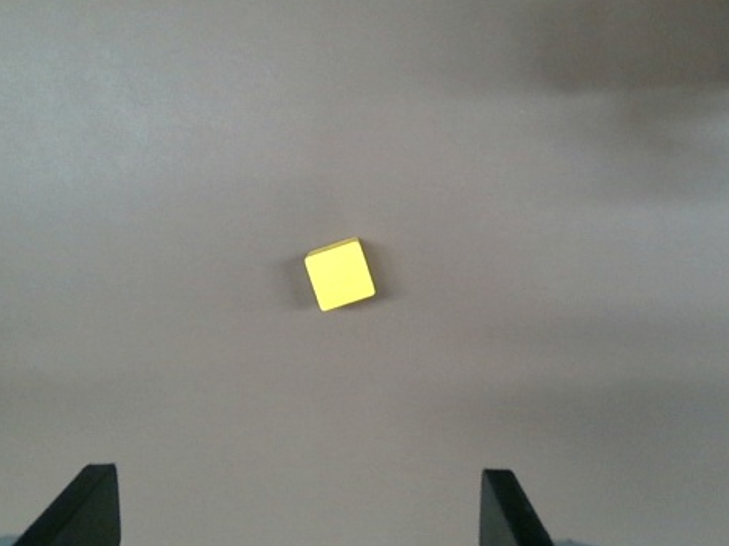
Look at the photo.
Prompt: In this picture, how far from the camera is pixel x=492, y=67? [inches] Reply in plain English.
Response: Roughly 21.7 inches from the viewpoint.

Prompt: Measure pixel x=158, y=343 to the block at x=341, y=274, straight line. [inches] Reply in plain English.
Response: Close to 7.8 inches.

